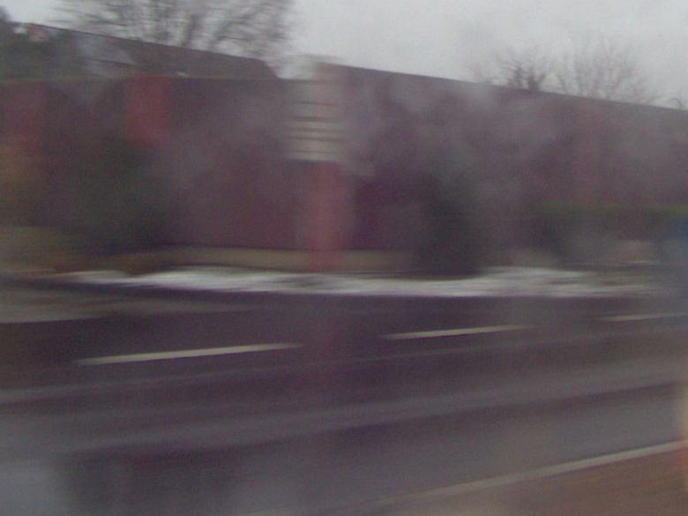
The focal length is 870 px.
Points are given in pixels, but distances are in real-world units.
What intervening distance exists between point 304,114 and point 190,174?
2220mm

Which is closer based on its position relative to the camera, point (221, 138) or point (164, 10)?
point (221, 138)

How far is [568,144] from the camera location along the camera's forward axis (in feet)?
54.1

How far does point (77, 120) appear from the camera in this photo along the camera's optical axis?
1475 cm

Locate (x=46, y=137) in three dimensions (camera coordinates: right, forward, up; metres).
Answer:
(-5.17, 15.23, 2.02)

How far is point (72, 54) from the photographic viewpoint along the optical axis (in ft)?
140

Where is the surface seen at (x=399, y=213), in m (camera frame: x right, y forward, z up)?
(0.92, 14.26, 0.70)

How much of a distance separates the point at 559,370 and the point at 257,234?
5.35 metres

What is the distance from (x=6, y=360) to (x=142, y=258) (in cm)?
417

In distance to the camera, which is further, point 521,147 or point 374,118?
point 521,147

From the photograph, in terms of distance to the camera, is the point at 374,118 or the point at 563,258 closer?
the point at 374,118

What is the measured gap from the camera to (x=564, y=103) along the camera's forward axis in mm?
16231

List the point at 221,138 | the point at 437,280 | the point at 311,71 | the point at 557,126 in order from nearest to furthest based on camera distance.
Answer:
the point at 437,280, the point at 311,71, the point at 221,138, the point at 557,126

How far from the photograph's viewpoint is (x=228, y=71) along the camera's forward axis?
13618mm

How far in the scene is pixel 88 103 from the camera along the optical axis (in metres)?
14.6

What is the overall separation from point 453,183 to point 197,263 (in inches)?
155

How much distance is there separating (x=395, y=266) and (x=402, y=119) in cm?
254

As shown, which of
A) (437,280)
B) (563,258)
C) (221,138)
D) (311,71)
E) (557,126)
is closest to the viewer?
(437,280)

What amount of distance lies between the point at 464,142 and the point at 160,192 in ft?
17.5

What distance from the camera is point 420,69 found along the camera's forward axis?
14404 millimetres

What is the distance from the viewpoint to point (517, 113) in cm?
1563

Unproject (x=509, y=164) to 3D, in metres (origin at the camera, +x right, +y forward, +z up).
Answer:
(3.02, 15.67, 1.63)

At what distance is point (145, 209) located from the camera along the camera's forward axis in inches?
502
